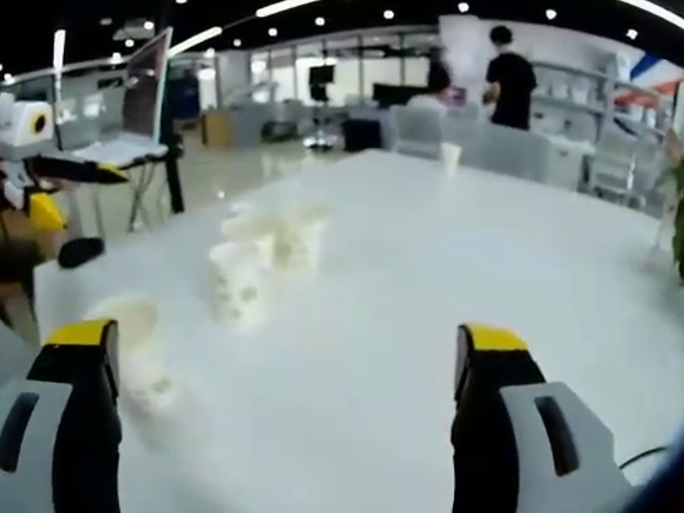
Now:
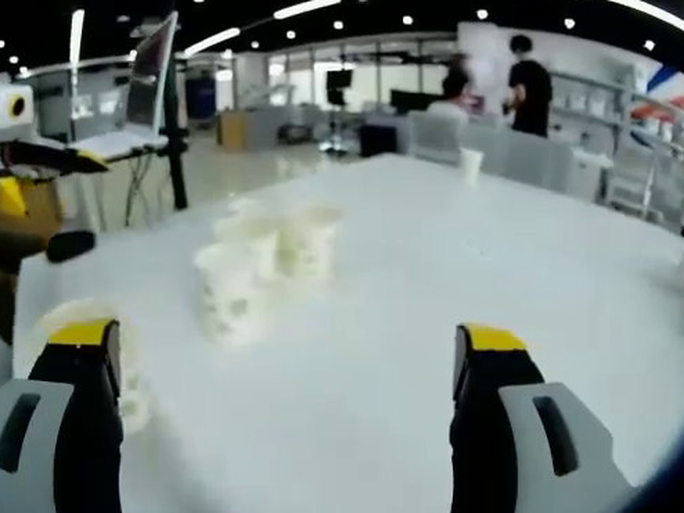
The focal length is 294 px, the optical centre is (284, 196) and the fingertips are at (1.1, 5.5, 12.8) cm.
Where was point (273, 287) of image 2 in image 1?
[274, 280]
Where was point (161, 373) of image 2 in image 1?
[180, 361]
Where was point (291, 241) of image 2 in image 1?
[286, 237]
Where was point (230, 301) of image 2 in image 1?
[242, 290]
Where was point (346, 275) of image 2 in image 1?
[339, 268]
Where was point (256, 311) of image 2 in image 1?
[263, 297]
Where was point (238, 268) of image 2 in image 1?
[246, 261]
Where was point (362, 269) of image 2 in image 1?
[352, 263]
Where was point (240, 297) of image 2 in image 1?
[250, 285]
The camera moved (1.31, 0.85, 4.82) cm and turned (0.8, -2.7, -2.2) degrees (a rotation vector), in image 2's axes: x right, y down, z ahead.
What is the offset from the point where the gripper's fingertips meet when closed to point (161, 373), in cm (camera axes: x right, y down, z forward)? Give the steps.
Same point in image 1: (180, 361)
Lens distortion: too large to triangulate
Depth by eye ≈ 20.8 cm
Right of the camera ≈ -10.8 cm
Down from the camera ≈ 15.6 cm
Offset = (right, down, depth) - fingertips = (-10.8, 15.6, 20.8) - (1.1, 5.5, 12.8) = (-11.9, 10.1, 8.0) cm
If I closed now, would that point be between the fingertips? no
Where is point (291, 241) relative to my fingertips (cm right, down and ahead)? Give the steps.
Same point in image 1: (286, 237)
Lens distortion: small
Corrected for the turn = (286, 237) rotated by (-0.8, 2.7, 2.2) degrees = (298, 242)
Shift in x = 298 - 291 = 7 px, too small to triangulate
Depth by eye ≈ 32.0 cm
Right of the camera = (x - centre x) · depth / focal length = (291 - 284) · 32.0 / 294 = 0.8 cm
Down from the camera = (y - centre y) · depth / focal length = (241 - 196) · 32.0 / 294 = 4.9 cm
Offset = (right, down, depth) - fingertips = (0.8, 4.9, 32.0) - (1.1, 5.5, 12.8) = (-0.3, -0.6, 19.2) cm
If I closed now, would that point be between the fingertips? no
